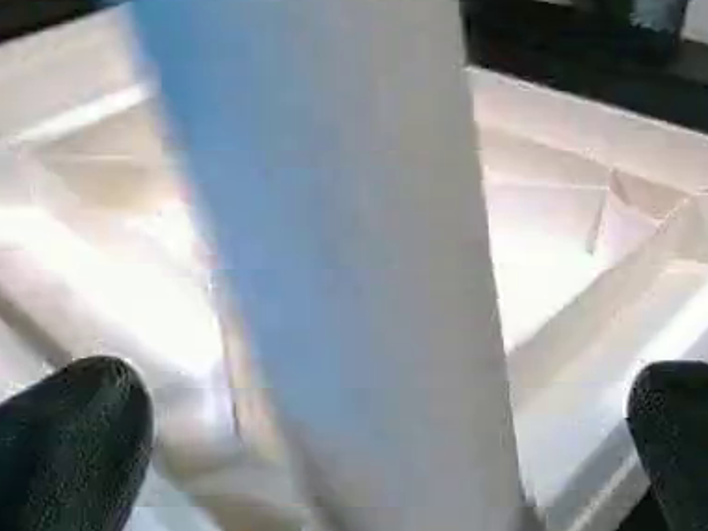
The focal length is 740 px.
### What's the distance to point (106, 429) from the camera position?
From where the picture was taken, point (106, 429) is about 8.0 centimetres away.

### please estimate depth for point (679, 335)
From the viewpoint of this photo, point (679, 335) is 30.4 centimetres away.

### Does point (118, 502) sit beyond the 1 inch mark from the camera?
Yes

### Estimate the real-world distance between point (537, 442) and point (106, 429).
The distance of point (537, 442) from point (106, 429) is about 20.8 centimetres.

